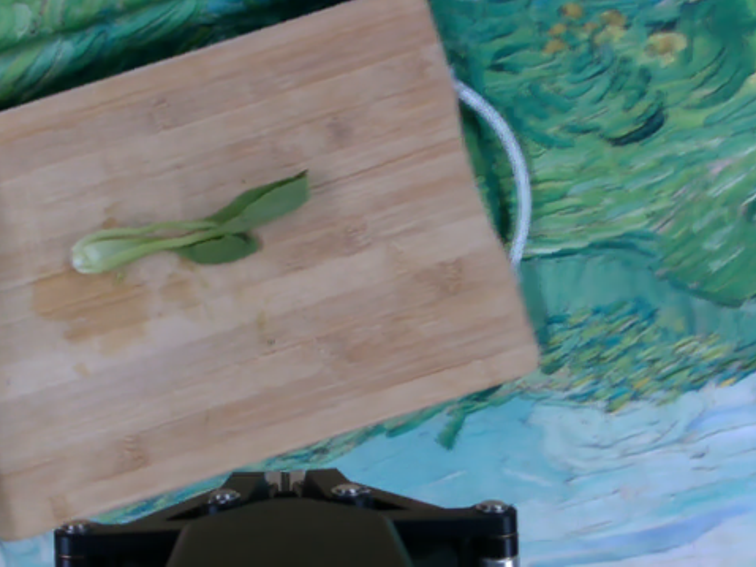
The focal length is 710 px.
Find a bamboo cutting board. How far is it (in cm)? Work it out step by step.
Location: (133, 384)
Edges: (142, 70), (266, 454)
Size in pixels = √((266 - 142)² + (454 - 70)²) = 404 px
Real size ≈ 20.3 cm
Distance = focal length × real size / size in pixels = 710 × 20.3 / 404 = 35.7 cm
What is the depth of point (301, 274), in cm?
36.2
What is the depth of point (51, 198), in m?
0.36
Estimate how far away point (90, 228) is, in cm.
36.0
